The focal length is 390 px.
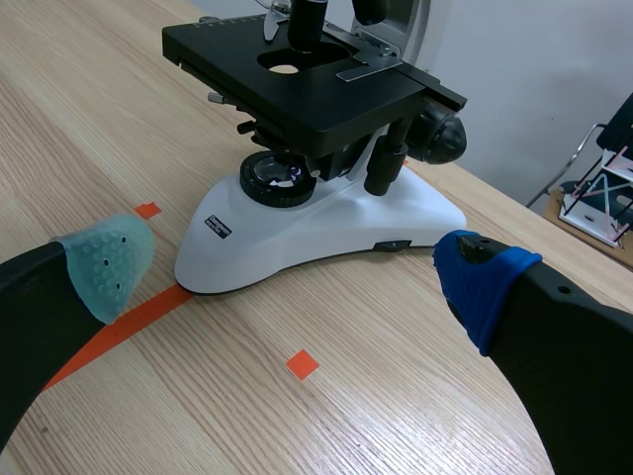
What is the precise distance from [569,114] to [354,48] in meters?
1.254

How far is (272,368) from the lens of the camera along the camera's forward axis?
0.301 metres

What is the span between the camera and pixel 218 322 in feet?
1.044

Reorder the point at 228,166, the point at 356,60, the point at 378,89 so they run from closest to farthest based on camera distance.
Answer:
1. the point at 378,89
2. the point at 356,60
3. the point at 228,166

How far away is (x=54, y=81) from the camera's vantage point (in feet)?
1.645

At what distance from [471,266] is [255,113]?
0.527 feet

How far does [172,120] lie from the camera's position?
0.499m

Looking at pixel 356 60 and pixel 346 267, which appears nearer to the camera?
pixel 356 60

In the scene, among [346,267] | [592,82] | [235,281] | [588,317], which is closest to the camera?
[588,317]

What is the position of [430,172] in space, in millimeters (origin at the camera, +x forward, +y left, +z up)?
(553, -154, 90)

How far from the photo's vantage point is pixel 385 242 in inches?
15.55

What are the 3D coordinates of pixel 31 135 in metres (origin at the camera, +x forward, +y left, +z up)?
(0.423, 0.323, 0.111)

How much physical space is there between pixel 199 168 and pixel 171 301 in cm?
18.1

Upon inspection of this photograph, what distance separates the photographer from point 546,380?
78 millimetres

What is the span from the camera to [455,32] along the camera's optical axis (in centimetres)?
126.3

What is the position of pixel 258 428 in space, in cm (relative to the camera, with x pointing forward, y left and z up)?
(26.9, 4.5, -13.5)

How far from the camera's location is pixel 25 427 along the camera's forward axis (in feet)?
0.785

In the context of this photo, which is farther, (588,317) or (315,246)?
(315,246)

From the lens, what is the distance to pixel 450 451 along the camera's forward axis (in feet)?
0.941

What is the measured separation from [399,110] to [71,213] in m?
0.312

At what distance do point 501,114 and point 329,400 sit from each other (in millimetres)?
1321

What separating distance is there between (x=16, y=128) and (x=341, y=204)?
0.377m

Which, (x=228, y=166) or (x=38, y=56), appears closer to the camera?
(x=228, y=166)
